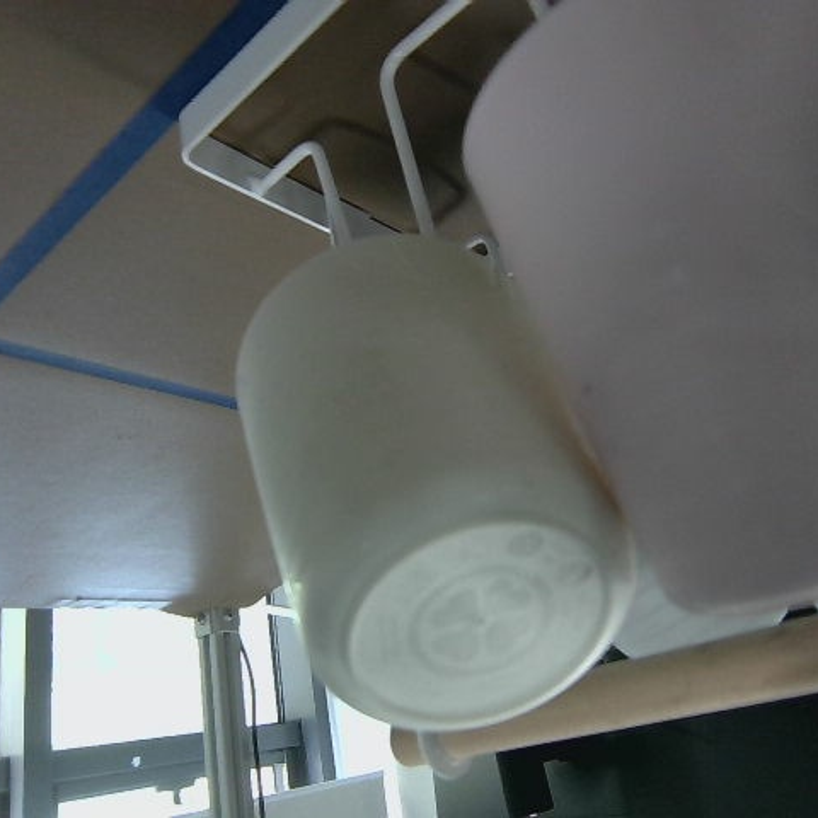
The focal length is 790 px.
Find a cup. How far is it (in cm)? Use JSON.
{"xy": [447, 520], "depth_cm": 11.4}
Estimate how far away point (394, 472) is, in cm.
12.1
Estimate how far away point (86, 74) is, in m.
0.200
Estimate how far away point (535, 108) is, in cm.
10.6
